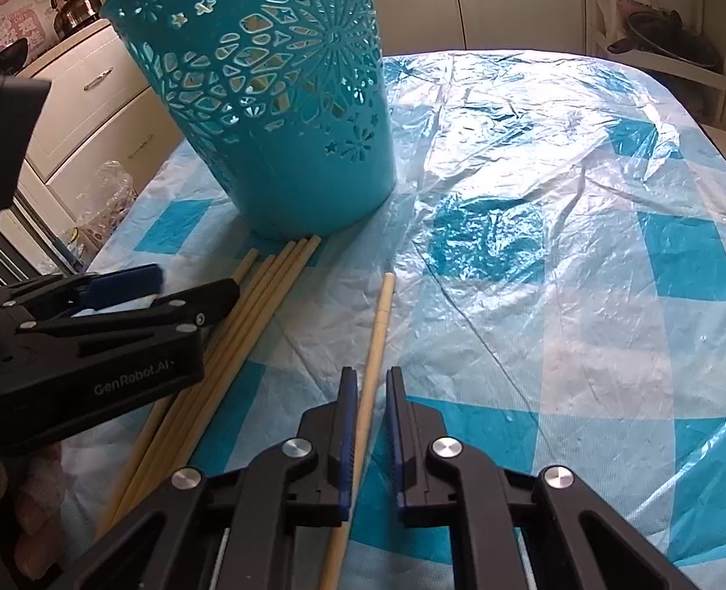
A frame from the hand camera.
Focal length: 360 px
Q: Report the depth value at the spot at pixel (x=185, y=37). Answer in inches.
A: 3.6
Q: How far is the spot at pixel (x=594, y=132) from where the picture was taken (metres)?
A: 0.192
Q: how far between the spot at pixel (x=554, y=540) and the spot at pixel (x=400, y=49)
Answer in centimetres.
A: 121.8
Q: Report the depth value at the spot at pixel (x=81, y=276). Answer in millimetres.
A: 142
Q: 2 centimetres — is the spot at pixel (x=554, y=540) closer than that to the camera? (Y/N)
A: N
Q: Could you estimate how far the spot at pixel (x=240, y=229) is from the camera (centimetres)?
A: 21.5
